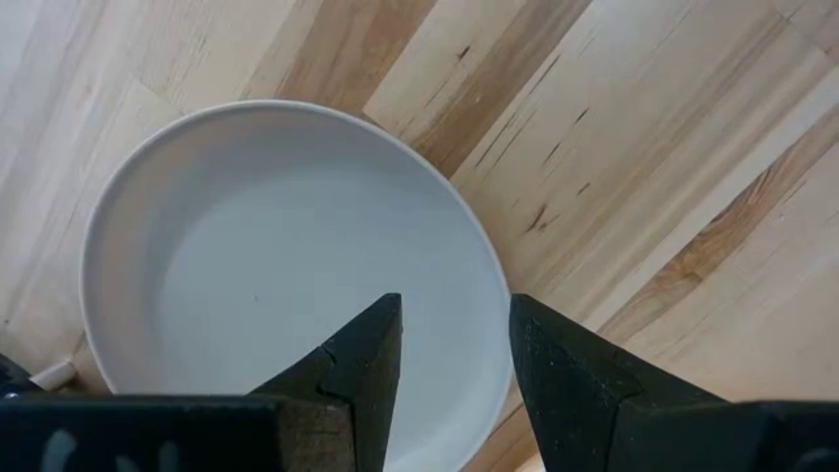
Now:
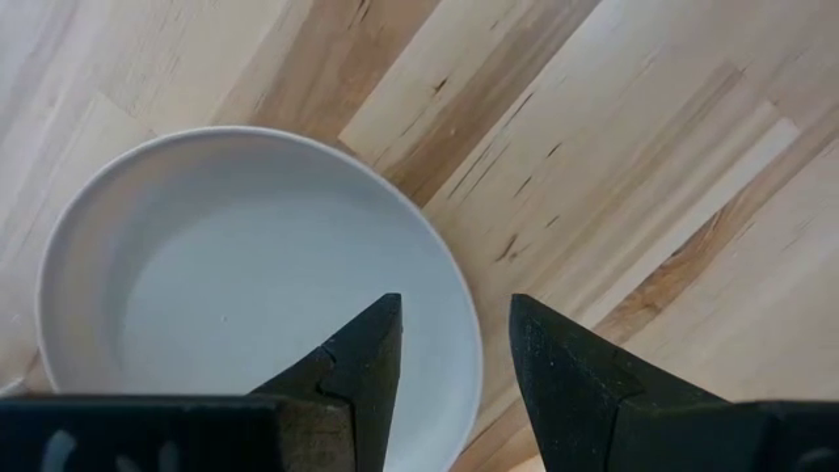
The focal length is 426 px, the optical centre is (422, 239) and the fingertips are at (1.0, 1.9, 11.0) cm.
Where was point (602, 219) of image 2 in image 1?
[636, 184]
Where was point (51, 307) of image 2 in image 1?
[94, 290]
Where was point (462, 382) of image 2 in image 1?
[489, 367]
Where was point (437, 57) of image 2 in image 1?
[459, 23]
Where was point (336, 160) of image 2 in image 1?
[362, 131]
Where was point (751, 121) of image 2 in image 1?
[800, 72]
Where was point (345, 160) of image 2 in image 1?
[371, 131]
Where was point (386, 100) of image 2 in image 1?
[409, 69]
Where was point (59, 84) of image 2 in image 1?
[95, 73]
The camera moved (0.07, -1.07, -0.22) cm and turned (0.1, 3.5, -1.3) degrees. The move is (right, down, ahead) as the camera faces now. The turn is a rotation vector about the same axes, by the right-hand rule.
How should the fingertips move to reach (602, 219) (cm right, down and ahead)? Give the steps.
Match in image 1: (636, 184)
Lens distortion: small
Without the rotation = (636, 184) rotated by (-0.1, -3.5, 1.3) degrees = (605, 191)
Shift in y = 191 - 219 = -28 px
Pixels from centre = 191 - 239 = -48 px
Depth = (focal length * move down - pixels from centre * move ahead) / shift = (426 * (-1.07) - (-48) * (-0.22)) / (-28) = (-455.82 - 10.56) / (-28) = -466.38 / (-28) = 16.7 cm
Right of the camera = (x - centre x) * depth / focal length = (602 - 422) * 16.7 / 426 = 7.1 cm
Down from the camera = (y - centre y) * depth / focal length = (219 - 239) * 16.7 / 426 = -0.8 cm
Offset = (right, down, depth) - fingertips = (7.1, -0.8, 16.7) - (1.0, 1.9, 11.0) = (6.1, -2.7, 5.7) cm
Would closing now pinch that exact spot? no
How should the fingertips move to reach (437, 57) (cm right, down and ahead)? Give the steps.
Match in image 1: (459, 23)
Lens distortion: small
Without the rotation = (459, 23) rotated by (-0.1, -3.5, 1.3) degrees = (438, 25)
Shift in y = 25 - 57 = -32 px
Pixels from centre = 25 - 239 = -214 px
Depth = (focal length * move down - pixels from centre * move ahead) / shift = (426 * (-1.07) - (-214) * (-0.22)) / (-32) = (-455.82 - 47.08) / (-32) = -502.9 / (-32) = 15.7 cm
Right of the camera = (x - centre x) * depth / focal length = (437 - 422) * 15.7 / 426 = 0.6 cm
Down from the camera = (y - centre y) * depth / focal length = (57 - 239) * 15.7 / 426 = -6.7 cm
Offset = (right, down, depth) - fingertips = (0.6, -6.7, 15.7) - (1.0, 1.9, 11.0) = (-0.4, -8.6, 4.7) cm
Would closing now pinch that exact spot? no
